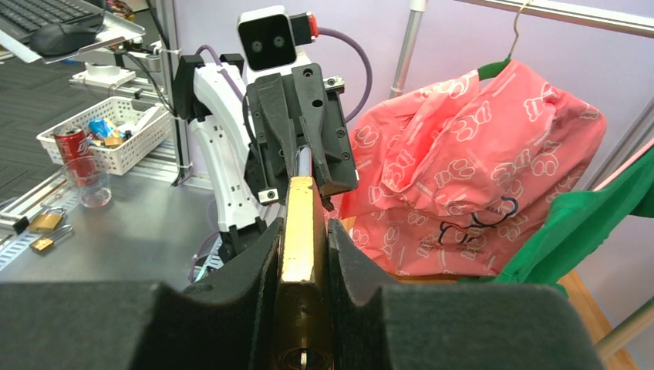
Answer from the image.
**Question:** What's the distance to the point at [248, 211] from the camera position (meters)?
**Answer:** 0.554 meters

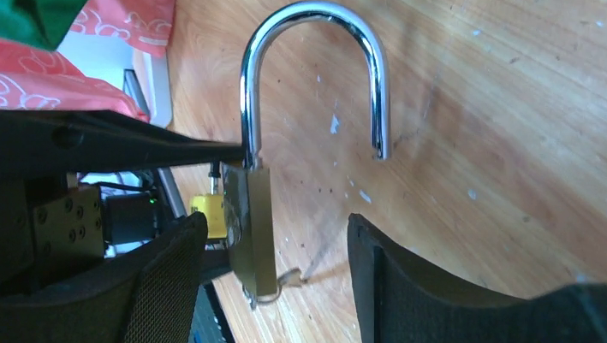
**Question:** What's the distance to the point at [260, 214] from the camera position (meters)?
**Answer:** 0.144 meters

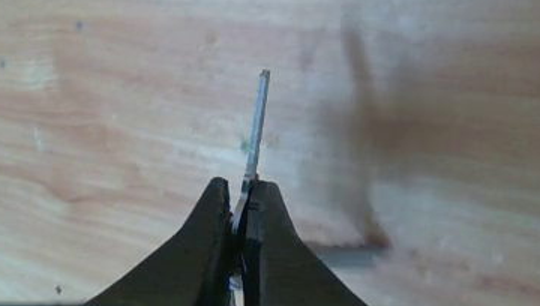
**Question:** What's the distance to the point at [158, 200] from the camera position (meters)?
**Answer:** 0.206 meters

